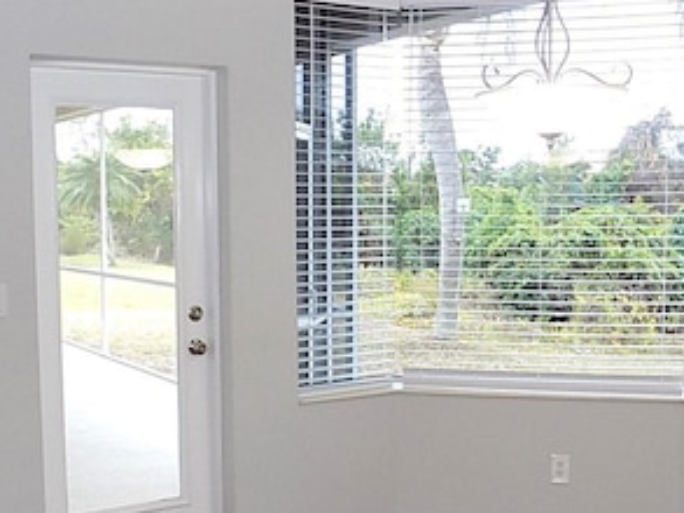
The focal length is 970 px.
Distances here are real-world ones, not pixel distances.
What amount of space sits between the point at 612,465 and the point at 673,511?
326mm

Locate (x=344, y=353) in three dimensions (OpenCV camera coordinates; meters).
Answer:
(0.01, 0.44, 4.40)

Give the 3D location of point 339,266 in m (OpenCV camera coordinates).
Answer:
(-0.01, 0.05, 4.38)

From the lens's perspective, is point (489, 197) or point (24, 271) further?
point (489, 197)

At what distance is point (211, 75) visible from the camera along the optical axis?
406cm

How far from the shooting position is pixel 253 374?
4.09 m

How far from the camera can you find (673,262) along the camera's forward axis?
4.27 metres

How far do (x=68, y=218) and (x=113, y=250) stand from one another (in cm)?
23

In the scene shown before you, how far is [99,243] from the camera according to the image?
388 centimetres

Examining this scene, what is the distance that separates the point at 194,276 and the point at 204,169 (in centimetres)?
46

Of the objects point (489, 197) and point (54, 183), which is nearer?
point (54, 183)

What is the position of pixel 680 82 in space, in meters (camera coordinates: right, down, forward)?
(1.44, -0.74, 4.25)

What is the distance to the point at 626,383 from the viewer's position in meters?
4.35

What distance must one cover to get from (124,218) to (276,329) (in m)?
0.80

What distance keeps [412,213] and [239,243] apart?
0.88m

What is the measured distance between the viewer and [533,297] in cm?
440

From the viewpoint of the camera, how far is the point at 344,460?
4348mm

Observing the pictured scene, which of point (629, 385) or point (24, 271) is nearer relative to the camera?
point (24, 271)

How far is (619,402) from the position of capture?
4.29m

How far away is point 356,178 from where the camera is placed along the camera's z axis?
4394 mm

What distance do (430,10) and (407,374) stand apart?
5.45 feet
